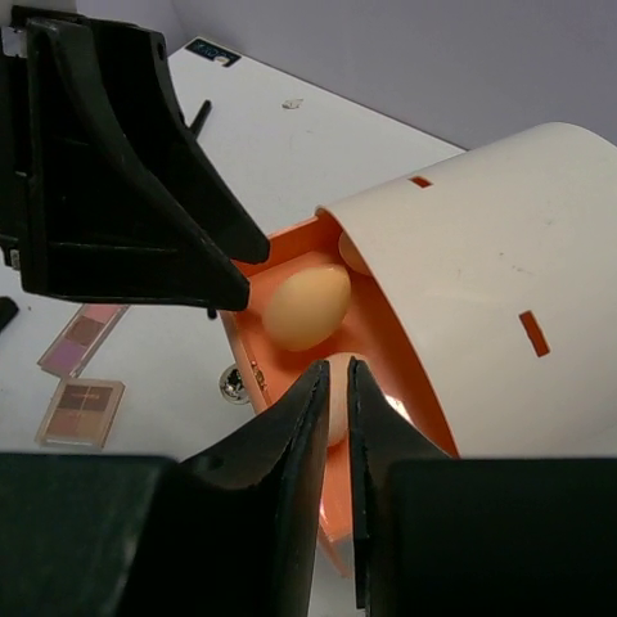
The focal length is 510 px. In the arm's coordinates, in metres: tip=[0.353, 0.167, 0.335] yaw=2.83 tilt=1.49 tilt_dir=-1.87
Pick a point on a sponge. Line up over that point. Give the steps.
Sponge: at (309, 306)
Going straight down, the gripper lands at: (386, 554)
Gap right in the picture ≈ -0.033 m
Gap up in the picture ≈ 0.096 m
Picture right, in the arm's axes = (cos(yaw), sin(yaw)) = (cos(2.83), sin(2.83)) = (-0.952, 0.307)
Picture up, in the arm's axes = (-sin(yaw), cos(yaw)) = (-0.307, -0.952)
Move = gap right · picture right + gap up · picture up = -0.033 · (-0.952, 0.307) + 0.096 · (-0.307, -0.952) = (0.002, -0.102) m
Target = tip + move = (0.353, 0.167) + (0.002, -0.102) = (0.355, 0.065) m
Distance to move = √(0.002² + (-0.102)²) = 0.102 m
Lined up already (within 0.02 m)? 0.102 ≥ 0.02, so no
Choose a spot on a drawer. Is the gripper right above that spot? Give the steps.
Drawer: at (366, 337)
Going straight down, the gripper lands at: (386, 554)
Gap right in the picture ≈ -0.003 m
Gap up in the picture ≈ 0.097 m
Picture right, in the arm's axes = (cos(yaw), sin(yaw)) = (cos(2.83), sin(2.83)) = (-0.952, 0.307)
Picture up, in the arm's axes = (-sin(yaw), cos(yaw)) = (-0.307, -0.952)
Move = gap right · picture right + gap up · picture up = -0.003 · (-0.952, 0.307) + 0.097 · (-0.307, -0.952) = (-0.027, -0.093) m
Target = tip + move = (0.353, 0.167) + (-0.027, -0.093) = (0.326, 0.074) m
Distance to move = √((-0.027)² + (-0.093)²) = 0.097 m
Lined up (within 0.02 m)? 0.097 ≥ 0.02, so no
